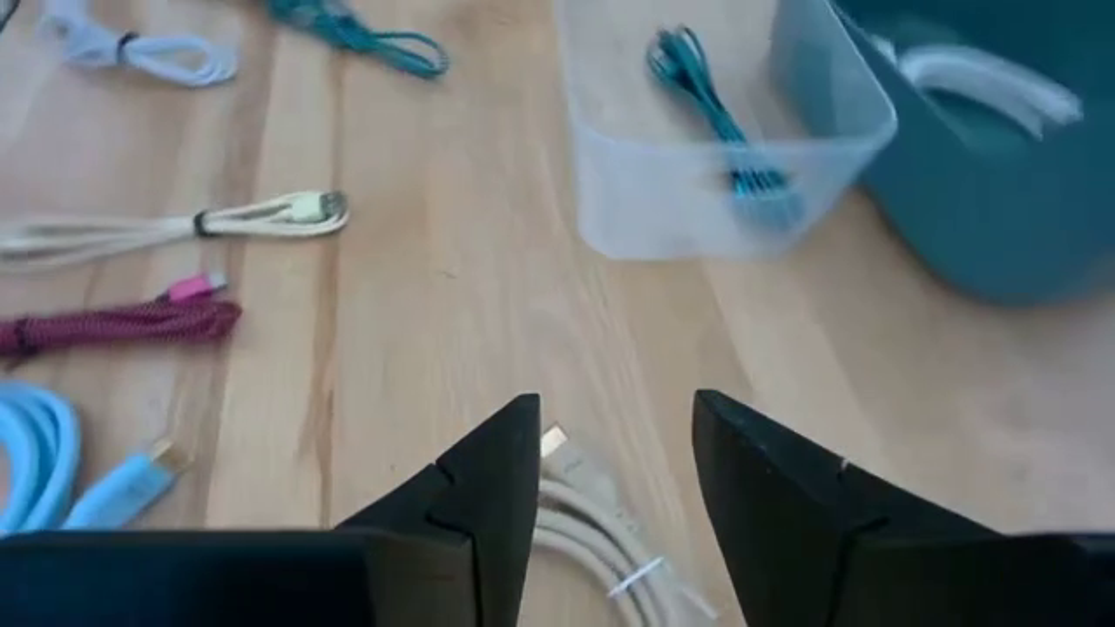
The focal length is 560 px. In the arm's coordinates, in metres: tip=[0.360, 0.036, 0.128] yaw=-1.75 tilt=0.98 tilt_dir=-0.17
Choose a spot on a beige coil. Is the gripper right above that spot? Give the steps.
Beige coil: pixel (593, 512)
Spot straight below the gripper: (596, 562)
Error right in the picture ≈ 0.000 m
Error up in the picture ≈ 0.019 m
Picture right, in the arm's axes = (cos(yaw), sin(yaw)) = (cos(-1.75), sin(-1.75)) = (-0.178, -0.984)
Picture up, in the arm's axes = (-sin(yaw), cos(yaw)) = (0.984, -0.178)
Move = error right * picture right + error up * picture up = 0.000 * (-0.178, -0.984) + 0.019 * (0.984, -0.178) = (0.019, -0.003) m
Goal = tip + move = (0.360, 0.036) + (0.019, -0.003) = (0.379, 0.033) m
Length of the move = sqrt(0.019^2 + (-0.003)^2) = 0.019 m
Lined up (within 0.02 m)? 0.019 < 0.02, so yes
